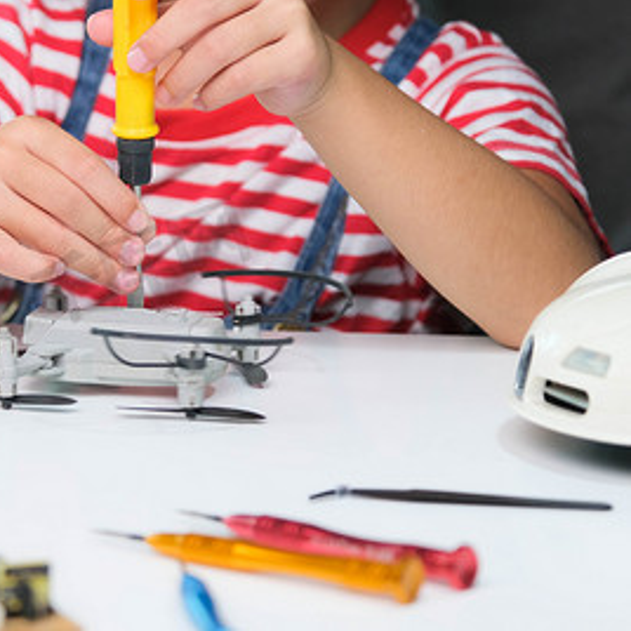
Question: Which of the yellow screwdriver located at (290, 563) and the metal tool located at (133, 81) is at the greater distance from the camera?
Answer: Probably the metal tool.

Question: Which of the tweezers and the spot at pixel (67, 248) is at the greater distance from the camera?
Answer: Probably the spot at pixel (67, 248).

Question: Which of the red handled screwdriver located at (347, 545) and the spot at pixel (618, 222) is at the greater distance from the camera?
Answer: Probably the spot at pixel (618, 222).

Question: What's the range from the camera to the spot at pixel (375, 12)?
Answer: It's 1551 millimetres away.

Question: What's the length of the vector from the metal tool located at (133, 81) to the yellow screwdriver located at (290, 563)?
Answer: approx 344 millimetres

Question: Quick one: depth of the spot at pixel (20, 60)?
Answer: Depth: 1537 millimetres.

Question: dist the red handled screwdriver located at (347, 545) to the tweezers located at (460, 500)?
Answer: roughly 106 millimetres

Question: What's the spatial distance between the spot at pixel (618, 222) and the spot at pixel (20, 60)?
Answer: About 486 millimetres, straight-line.

